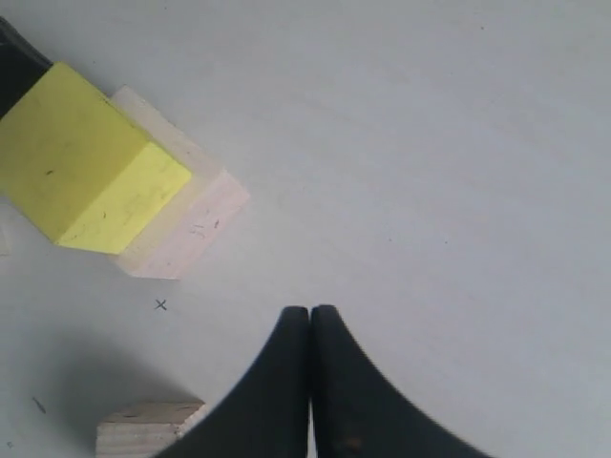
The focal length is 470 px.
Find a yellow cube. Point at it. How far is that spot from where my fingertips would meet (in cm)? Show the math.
Where the fingertips would meet: pixel (310, 342), depth ≈ 12.0 cm
Yellow cube: pixel (83, 171), depth ≈ 20.5 cm
Ahead = object depth − fingertip depth = 20.5 − 12.0 = 8.5 cm
Right of the fingertips ≈ -9.7 cm
Down from the fingertips ≈ -5.1 cm
Total distance = √(ahead² + right² + down²) = √(8.5² + (-9.7)² + (-5.1)²) = 13.9 cm
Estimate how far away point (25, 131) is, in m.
0.211
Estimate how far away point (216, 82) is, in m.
0.360
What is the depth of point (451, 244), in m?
0.323
